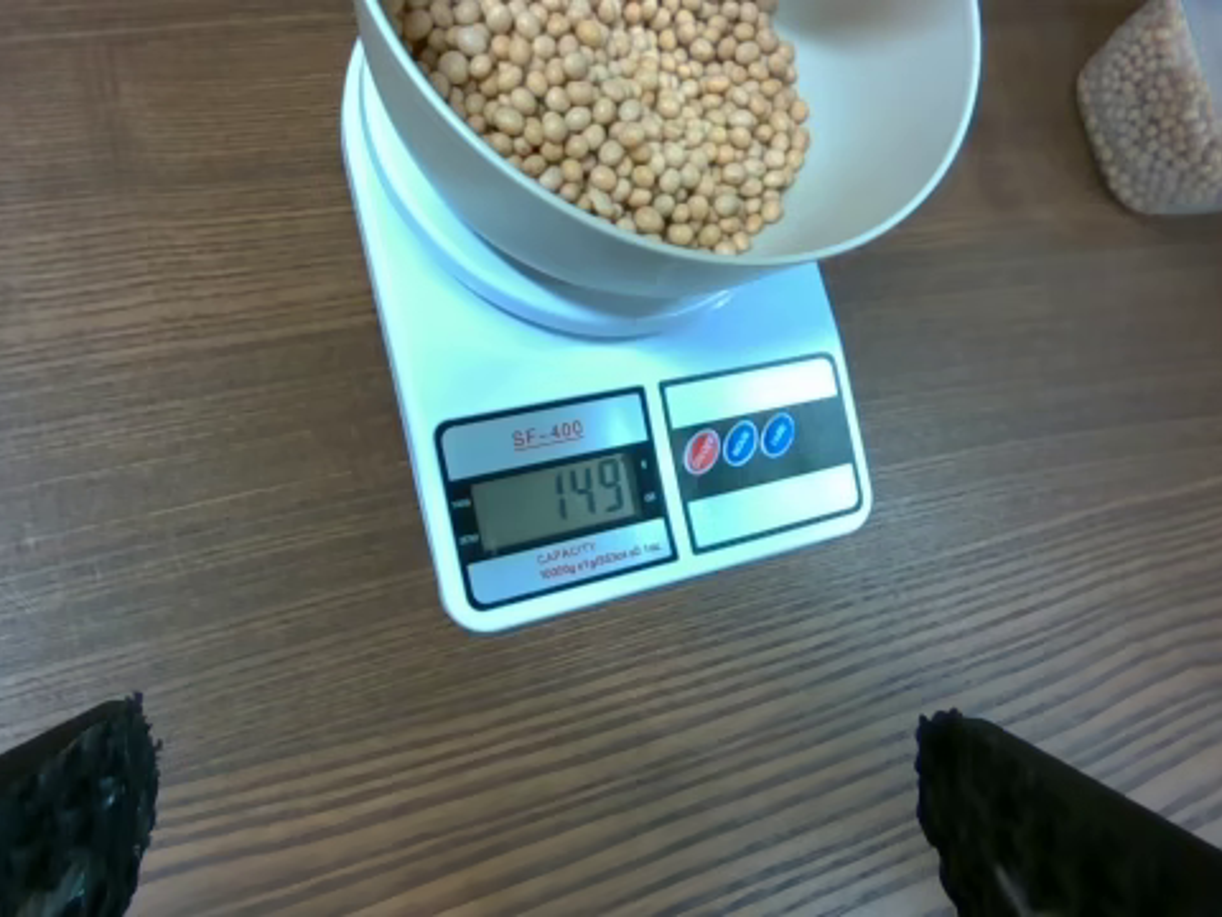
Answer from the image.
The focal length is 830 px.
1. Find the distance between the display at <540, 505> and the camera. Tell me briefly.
The camera sees the display at <540, 505> at a depth of 246 mm.
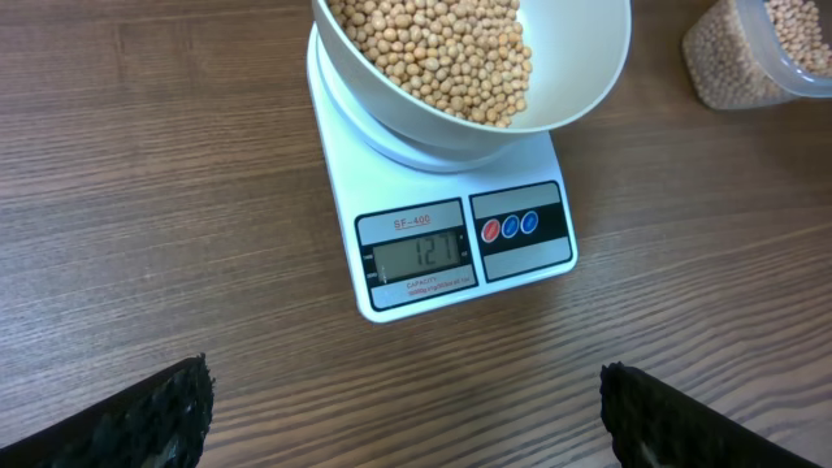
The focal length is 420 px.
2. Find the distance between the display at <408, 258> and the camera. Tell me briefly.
The camera sees the display at <408, 258> at a depth of 246 mm.
